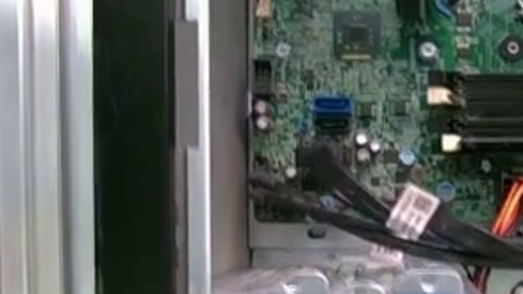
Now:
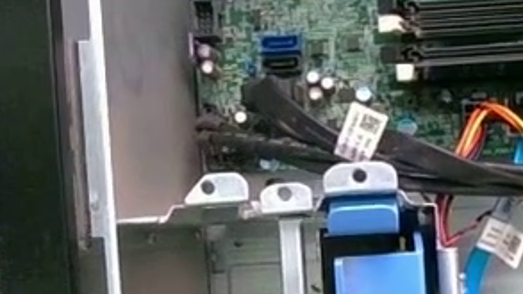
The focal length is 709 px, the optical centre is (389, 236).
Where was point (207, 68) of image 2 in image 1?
[262, 124]
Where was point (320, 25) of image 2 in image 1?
[370, 88]
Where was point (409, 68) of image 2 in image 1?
[454, 140]
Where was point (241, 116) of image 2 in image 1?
[292, 171]
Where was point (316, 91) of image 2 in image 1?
[364, 153]
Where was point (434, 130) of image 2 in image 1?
[471, 195]
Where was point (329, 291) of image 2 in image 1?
out of view
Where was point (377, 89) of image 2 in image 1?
[420, 152]
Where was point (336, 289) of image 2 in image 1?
out of view
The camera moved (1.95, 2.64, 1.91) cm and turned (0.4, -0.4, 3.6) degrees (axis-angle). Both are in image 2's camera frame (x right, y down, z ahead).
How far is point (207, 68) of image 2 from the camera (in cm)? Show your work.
Match in image 1: (262, 124)
Lens distortion: small
Corrected for the turn = (262, 124) rotated by (-0.4, 0.4, -3.6) degrees = (261, 137)
Disparity in y = 137 − 68 = 69 px
Pixels from centre = 137 − 236 = -99 px
Depth = (focal length × move down − pixels from centre × move ahead) / disparity = (709 × 2.64 − (-99) × 1.91) / 69 = (1871.76 − (-189.09)) / 69 = 2060.85 / 69 = 29.9 cm
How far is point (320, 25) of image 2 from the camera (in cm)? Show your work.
Match in image 1: (370, 88)
Lens distortion: small
Corrected for the turn = (370, 88) rotated by (-0.4, 0.4, -3.6) degrees = (366, 95)
Disparity in y = 95 − 25 = 70 px
Pixels from centre = 95 − 236 = -141 px
Depth = (focal length × move down − pixels from centre × move ahead) / disparity = (709 × 2.64 − (-141) × 1.91) / 70 = (1871.76 − (-269.31)) / 70 = 2141.07 / 70 = 30.6 cm
